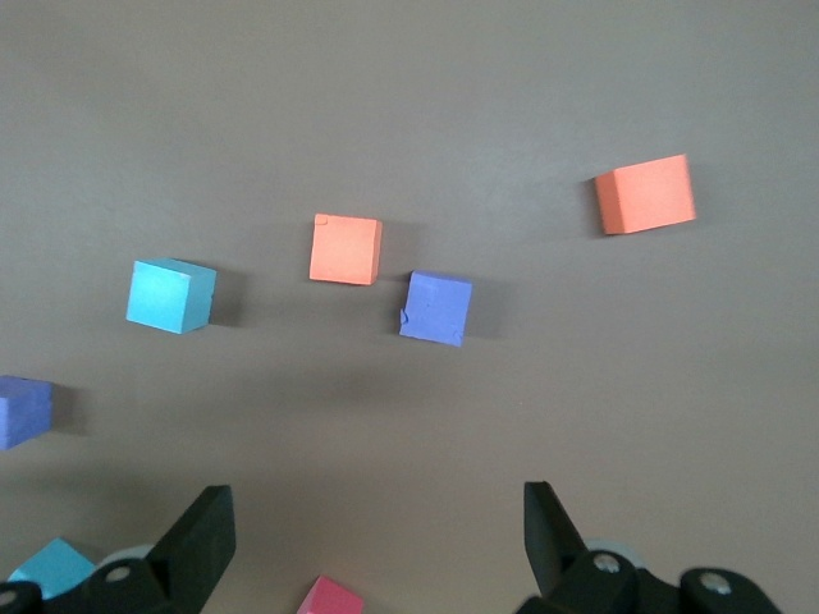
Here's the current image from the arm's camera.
Left or right of the claw is the blue cube near [172, 291]? Reply in plain English. -> The lateral correction needed for the blue cube near [172, 291] is to the left.
What's the remaining forward stroke to the blue cube near [172, 291]? Reply in plain English. -> The blue cube near [172, 291] lies ahead of the gripper tips, along the gripper axis, by 32.8 centimetres.
side-to-side offset of the orange cube near [646, 195] from fingertips
Reply in plain English. -> The left/right displacement of the orange cube near [646, 195] relative to the tool tip is 22.4 centimetres to the right.
Would the orange cube near [646, 195] remain out ahead of the end effector after it moves 18 centimetres forward? (Y/N) -> Y
